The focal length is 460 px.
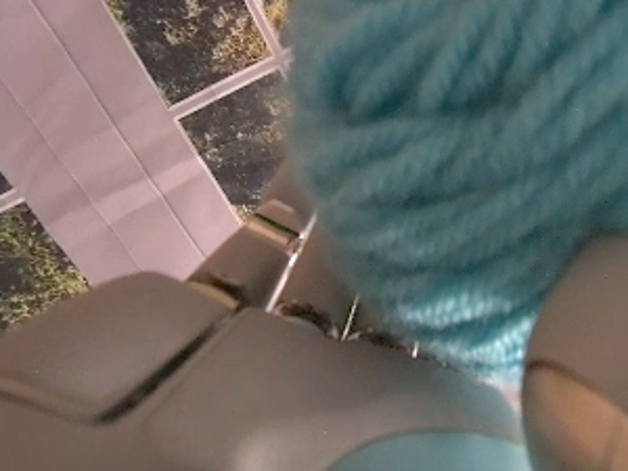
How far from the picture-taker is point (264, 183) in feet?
1.747

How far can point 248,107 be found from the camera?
50.9 cm

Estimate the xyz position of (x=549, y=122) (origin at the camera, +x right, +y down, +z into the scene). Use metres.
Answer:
(0.032, -0.014, 0.057)

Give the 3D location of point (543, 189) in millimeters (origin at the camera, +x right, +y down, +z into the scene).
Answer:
(32, -6, 59)

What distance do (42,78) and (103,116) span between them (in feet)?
0.171

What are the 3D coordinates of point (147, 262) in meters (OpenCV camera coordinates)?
(-0.163, 0.026, 0.549)

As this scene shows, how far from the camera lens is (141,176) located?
524 millimetres

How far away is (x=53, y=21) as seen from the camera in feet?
1.590

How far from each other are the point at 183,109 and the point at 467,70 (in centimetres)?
47.5

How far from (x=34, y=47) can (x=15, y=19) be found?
0.022m

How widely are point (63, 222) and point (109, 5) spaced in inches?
7.71

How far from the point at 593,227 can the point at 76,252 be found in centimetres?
55.0

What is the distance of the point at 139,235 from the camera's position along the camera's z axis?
1.772ft

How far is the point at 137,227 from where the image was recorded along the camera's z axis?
1.763ft

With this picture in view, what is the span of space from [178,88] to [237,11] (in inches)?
3.54

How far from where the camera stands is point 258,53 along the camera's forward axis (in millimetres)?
495

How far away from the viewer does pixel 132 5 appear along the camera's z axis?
1.583ft

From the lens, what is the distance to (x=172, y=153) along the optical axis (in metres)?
0.519
